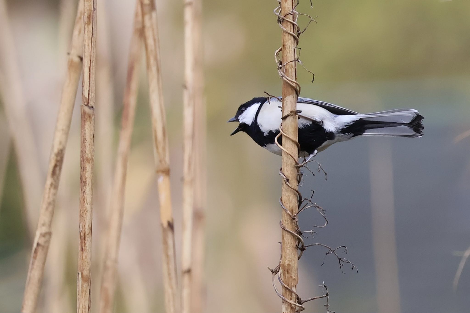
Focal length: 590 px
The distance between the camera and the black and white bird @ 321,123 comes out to 0.411 metres.
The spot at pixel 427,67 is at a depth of 0.498 metres.
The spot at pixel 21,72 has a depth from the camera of 0.545 metres.
